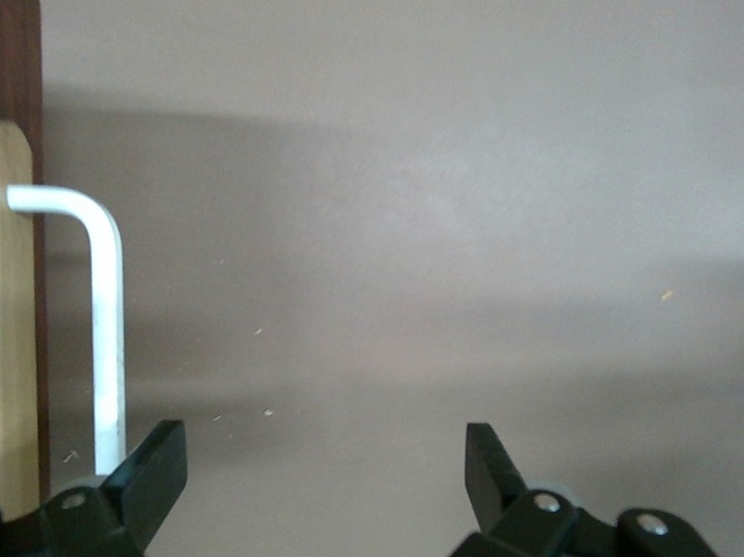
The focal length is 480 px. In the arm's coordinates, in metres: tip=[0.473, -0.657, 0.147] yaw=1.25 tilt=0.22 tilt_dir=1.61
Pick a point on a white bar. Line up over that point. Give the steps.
White bar: pixel (26, 198)
Where the gripper would land: (293, 360)
Gap right in the image ≈ -0.092 m
Gap up in the image ≈ 0.086 m
Image right, in the arm's axes = (cos(yaw), sin(yaw)) = (cos(1.25), sin(1.25)) = (0.315, 0.949)
Image up, in the arm's axes = (-sin(yaw), cos(yaw)) = (-0.949, 0.315)
Move = gap right * image right + gap up * image up = -0.092 * (0.315, 0.949) + 0.086 * (-0.949, 0.315) = (-0.111, -0.060) m
Goal = tip + move = (0.473, -0.657) + (-0.111, -0.060) = (0.362, -0.717) m
Length of the move = sqrt((-0.111)^2 + (-0.060)^2) = 0.126 m
Already lined up (within 0.02 m)? 0.126 >= 0.02, so no
